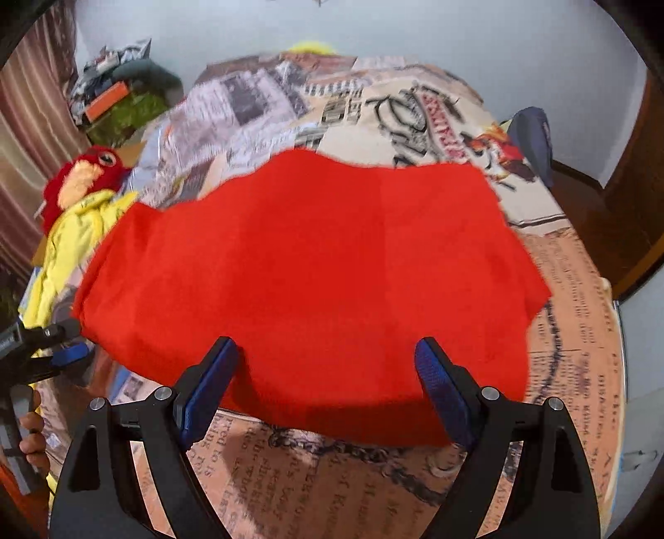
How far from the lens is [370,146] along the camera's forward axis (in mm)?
260

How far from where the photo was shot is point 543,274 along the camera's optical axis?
0.620ft

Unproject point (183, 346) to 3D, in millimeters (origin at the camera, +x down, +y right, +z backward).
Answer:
(43, -83, -131)

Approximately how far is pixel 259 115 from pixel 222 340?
47.5cm

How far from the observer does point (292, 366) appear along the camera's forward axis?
12.1cm

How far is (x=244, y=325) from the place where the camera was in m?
0.132

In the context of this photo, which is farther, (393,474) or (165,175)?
(165,175)

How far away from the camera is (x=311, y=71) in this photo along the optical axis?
18.39 inches

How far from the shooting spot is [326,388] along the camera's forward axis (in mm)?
115

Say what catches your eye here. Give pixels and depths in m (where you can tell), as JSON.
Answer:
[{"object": "red plush toy", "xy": [83, 178]}, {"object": "folded red garment", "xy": [315, 282], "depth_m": 0.143}, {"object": "yellow garment", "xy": [70, 245]}, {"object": "dark bag", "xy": [530, 140]}]

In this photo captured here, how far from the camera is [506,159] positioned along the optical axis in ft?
1.058

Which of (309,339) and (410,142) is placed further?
(410,142)

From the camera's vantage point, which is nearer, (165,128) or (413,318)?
(413,318)

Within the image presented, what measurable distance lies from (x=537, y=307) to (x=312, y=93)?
20.88 inches

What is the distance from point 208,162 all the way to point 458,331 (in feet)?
1.385

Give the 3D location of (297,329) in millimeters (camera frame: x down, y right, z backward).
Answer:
(29, -14, -129)

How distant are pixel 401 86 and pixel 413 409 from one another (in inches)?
19.17

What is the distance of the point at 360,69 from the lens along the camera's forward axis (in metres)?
0.439
